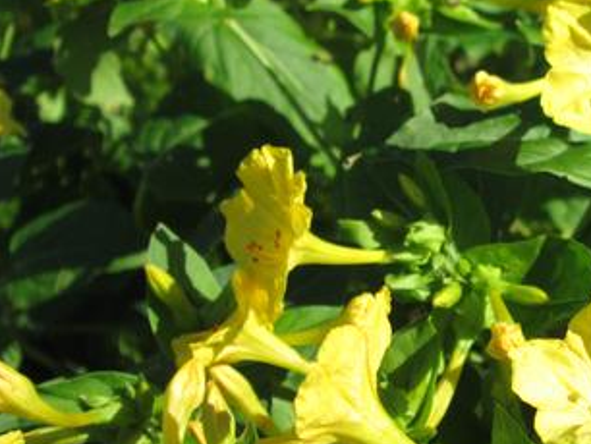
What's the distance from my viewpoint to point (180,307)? 33.1 cm
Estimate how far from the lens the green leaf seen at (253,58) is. 39.4 cm
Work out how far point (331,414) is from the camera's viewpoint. 27.1 cm
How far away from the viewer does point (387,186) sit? 35.9 cm
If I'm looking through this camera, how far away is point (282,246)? 31.5 cm
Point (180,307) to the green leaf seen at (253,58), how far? 8.2 cm
